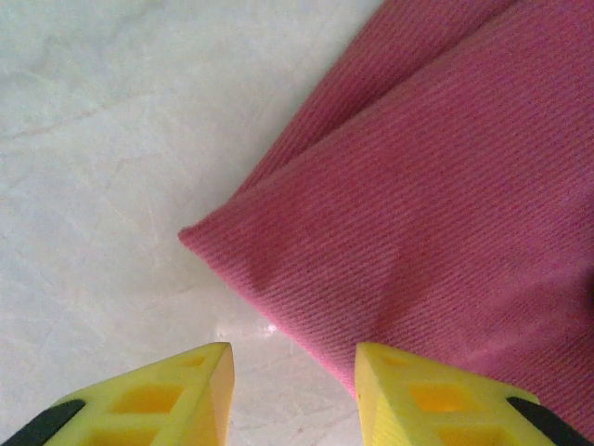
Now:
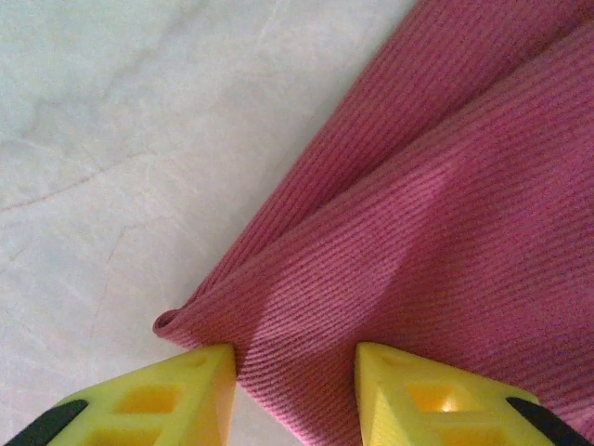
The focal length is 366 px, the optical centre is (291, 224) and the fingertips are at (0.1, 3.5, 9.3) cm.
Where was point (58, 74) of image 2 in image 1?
[68, 14]
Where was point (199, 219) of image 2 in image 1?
[190, 156]
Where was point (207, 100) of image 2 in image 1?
[203, 50]
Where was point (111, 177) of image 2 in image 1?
[112, 113]
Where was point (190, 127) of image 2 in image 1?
[187, 73]
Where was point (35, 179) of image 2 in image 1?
[40, 111]
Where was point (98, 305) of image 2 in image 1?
[92, 234]
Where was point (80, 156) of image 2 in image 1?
[84, 92]
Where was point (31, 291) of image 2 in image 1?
[28, 218]
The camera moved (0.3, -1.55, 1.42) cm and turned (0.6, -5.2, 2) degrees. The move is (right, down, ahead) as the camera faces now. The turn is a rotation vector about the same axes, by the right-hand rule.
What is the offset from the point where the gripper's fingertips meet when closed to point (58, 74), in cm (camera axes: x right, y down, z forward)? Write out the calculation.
Same point in image 1: (68, 14)
Lens distortion: small
Without the rotation = (68, 14) rotated by (-0.6, 5.2, -2) degrees = (106, 36)
Shift in x = 106 - 58 = 48 px
Pixels from centre = 106 - 291 = -185 px
Depth = (focal length * move right - pixels from centre * move ahead) / shift = (366 * 0.3 - (-185) * 1.42) / 48 = (109.8 - (-262.7)) / 48 = 372.5 / 48 = 7.8 cm
Right of the camera = (x - centre x) * depth / focal length = (58 - 291) * 7.8 / 366 = -5.0 cm
Down from the camera = (y - centre y) * depth / focal length = (74 - 224) * 7.8 / 366 = -3.2 cm
Offset = (right, down, depth) - fingertips = (-5.0, -3.2, 7.8) - (0.1, 3.5, 9.3) = (-5.1, -6.7, -1.5) cm
Between the fingers? no
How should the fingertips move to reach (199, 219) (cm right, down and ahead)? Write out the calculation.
Same point in image 1: (190, 156)
Lens distortion: small
Without the rotation = (190, 156) rotated by (-0.6, 5.2, -2) degrees = (223, 164)
Shift in y = 164 - 219 = -55 px
Pixels from centre = 164 - 224 = -60 px
Depth = (focal length * move down - pixels from centre * move ahead) / shift = (366 * (-1.55) - (-60) * 1.42) / (-55) = (-567.3 - (-85.2)) / (-55) = -482.1 / (-55) = 8.8 cm
Right of the camera = (x - centre x) * depth / focal length = (199 - 291) * 8.8 / 366 = -2.2 cm
Down from the camera = (y - centre y) * depth / focal length = (219 - 224) * 8.8 / 366 = -0.1 cm
Offset = (right, down, depth) - fingertips = (-2.2, -0.1, 8.8) - (0.1, 3.5, 9.3) = (-2.3, -3.6, -0.5) cm
Between the fingers? no
